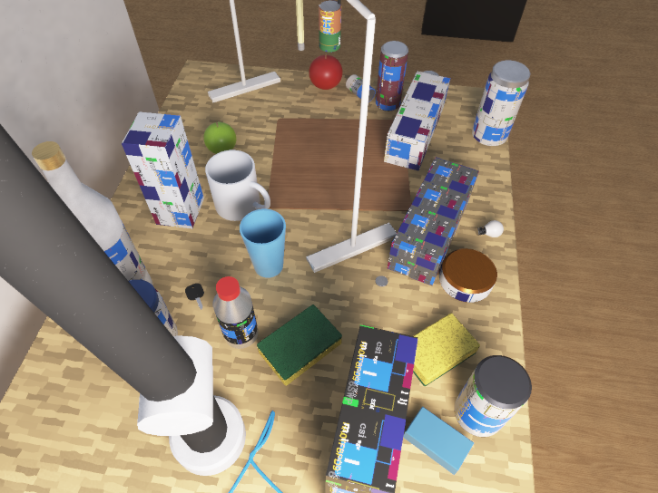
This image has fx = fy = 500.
Need depth of the block seen at (438, 440) from the camera. I need it in cm. Round it.
roughly 65 centimeters
From this vantage point, how far off is the box seen at (370, 425)? I need it in cm. Round it.
roughly 48 centimeters
Would you say the bulb seen at (491, 229) lies more than 60 centimeters from where the camera is?
yes
